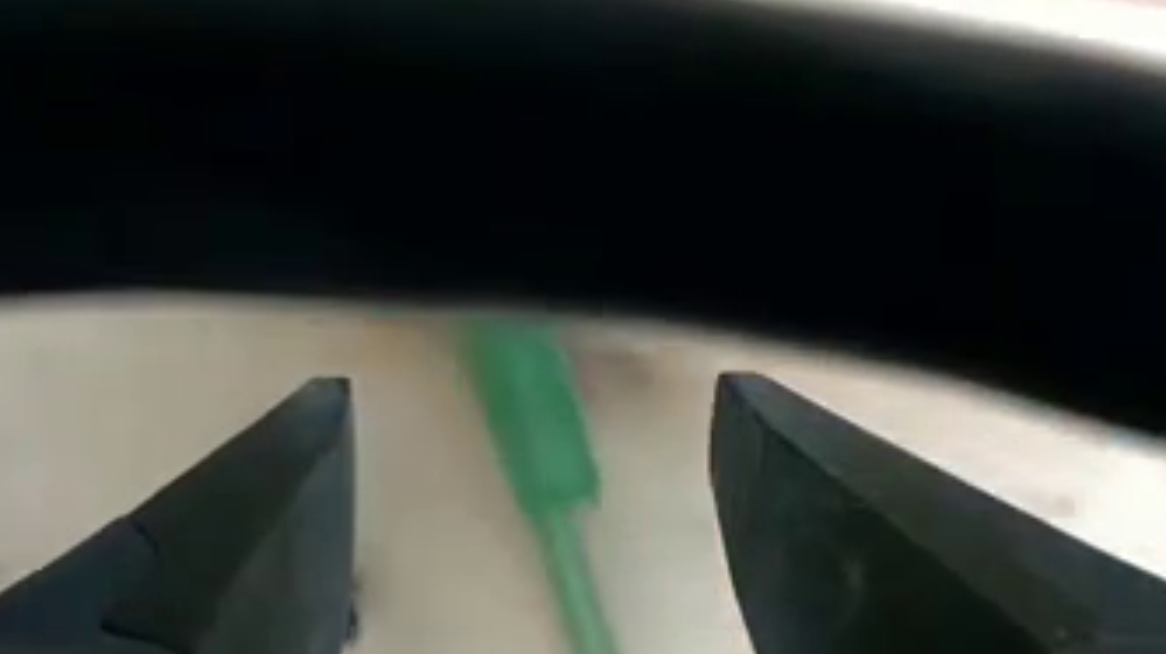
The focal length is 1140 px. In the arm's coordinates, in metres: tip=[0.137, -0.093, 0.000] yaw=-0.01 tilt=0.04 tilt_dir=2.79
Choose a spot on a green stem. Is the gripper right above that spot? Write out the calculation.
Green stem: at (540, 480)
Where the gripper would land: (539, 352)
Offset right in the picture ≈ 0.000 m
Offset up in the picture ≈ -0.017 m
Picture right, in the arm's axes = (cos(yaw), sin(yaw)) = (cos(-0.01), sin(-0.01)) = (1.000, -0.010)
Picture up, in the arm's axes = (-sin(yaw), cos(yaw)) = (0.010, 1.000)
Move = offset right · picture right + offset up · picture up = 0.000 · (1.000, -0.010) + (-0.017) · (0.010, 1.000) = (0.000, -0.017) m
Target = tip + move = (0.137, -0.093) + (0.000, -0.017) = (0.137, -0.110) m
Length of the move = √(0.000² + (-0.017)²) = 0.017 m
Lined up (within 0.02 m)? 0.017 < 0.02, so yes
